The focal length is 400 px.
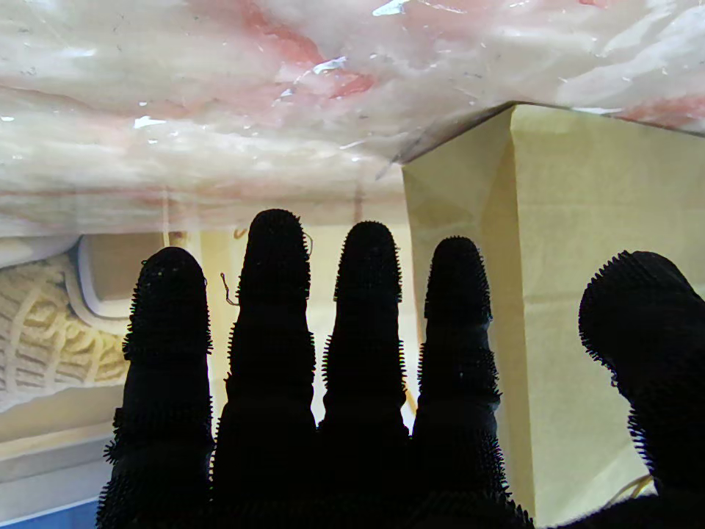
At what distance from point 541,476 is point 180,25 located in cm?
26.2

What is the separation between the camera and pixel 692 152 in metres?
0.286

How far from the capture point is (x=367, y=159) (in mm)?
284

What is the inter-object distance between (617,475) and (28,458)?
52.3 cm

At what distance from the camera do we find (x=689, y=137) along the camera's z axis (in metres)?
0.286

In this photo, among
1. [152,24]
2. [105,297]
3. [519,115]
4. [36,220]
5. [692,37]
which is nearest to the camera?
[152,24]

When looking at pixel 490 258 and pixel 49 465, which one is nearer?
pixel 490 258

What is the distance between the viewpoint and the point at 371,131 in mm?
239

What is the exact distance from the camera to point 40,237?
0.461 m

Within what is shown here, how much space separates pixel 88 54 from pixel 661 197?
0.324 m

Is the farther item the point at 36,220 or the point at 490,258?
the point at 36,220

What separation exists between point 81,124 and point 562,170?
0.830 ft

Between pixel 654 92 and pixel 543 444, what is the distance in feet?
0.653

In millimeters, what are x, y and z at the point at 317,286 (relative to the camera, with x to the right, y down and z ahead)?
(-52, 32, 595)

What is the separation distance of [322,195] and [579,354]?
0.250 meters

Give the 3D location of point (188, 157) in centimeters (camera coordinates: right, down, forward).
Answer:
(-10.2, -6.6, 25.1)

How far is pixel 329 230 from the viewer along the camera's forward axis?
602 millimetres

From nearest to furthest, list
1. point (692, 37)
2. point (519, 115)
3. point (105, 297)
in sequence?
point (692, 37) < point (519, 115) < point (105, 297)

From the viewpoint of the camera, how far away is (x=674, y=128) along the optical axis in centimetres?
27.5

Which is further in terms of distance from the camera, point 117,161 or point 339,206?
point 339,206

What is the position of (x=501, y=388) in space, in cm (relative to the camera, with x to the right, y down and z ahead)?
(8.4, 7.0, 22.7)

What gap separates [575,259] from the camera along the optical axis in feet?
0.742

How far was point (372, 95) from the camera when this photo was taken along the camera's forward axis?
0.193 meters
